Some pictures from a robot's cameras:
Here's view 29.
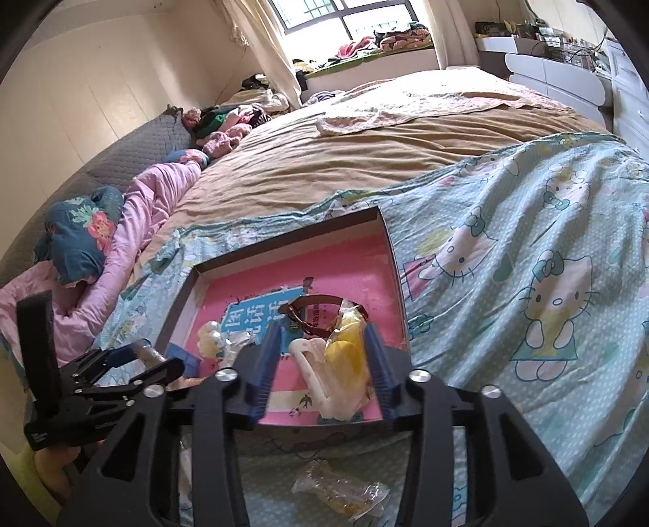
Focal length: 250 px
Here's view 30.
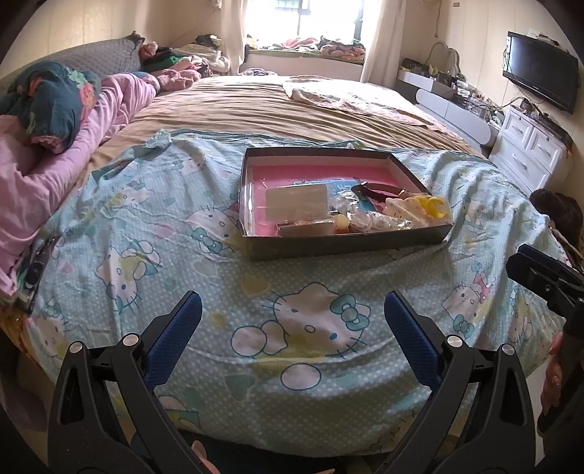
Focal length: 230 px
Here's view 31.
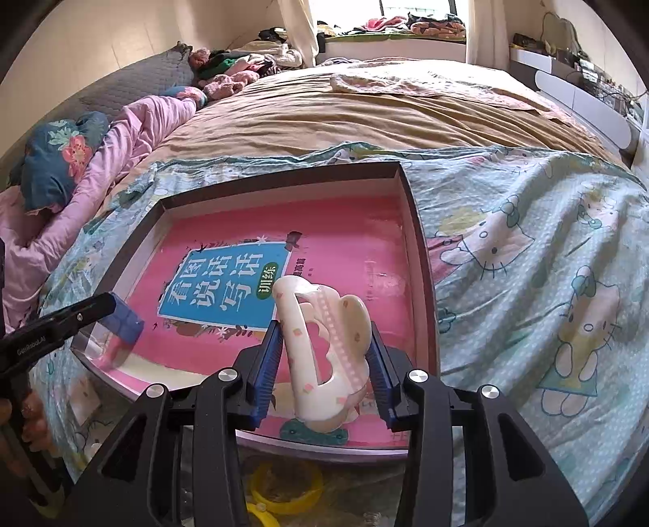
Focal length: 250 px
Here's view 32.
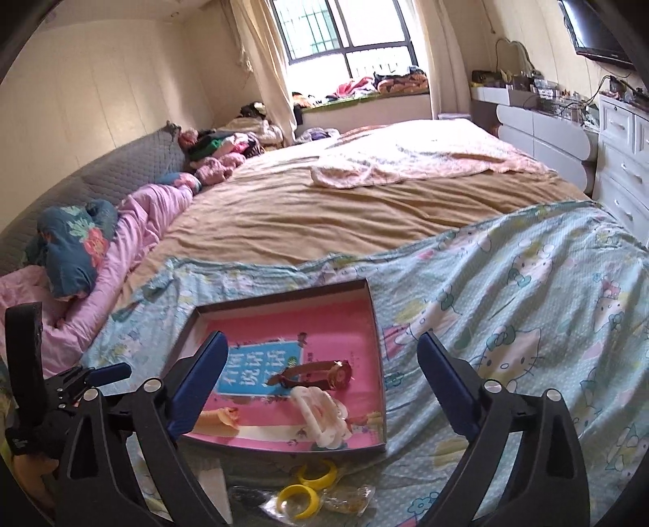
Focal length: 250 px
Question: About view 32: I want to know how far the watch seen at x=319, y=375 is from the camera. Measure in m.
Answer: about 0.265 m

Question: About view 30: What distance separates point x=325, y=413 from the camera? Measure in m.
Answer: about 0.146 m

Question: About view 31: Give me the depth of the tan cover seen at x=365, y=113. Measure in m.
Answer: about 0.418 m

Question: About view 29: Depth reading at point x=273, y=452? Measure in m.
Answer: about 0.166 m

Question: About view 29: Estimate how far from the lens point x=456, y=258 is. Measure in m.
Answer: about 0.213 m

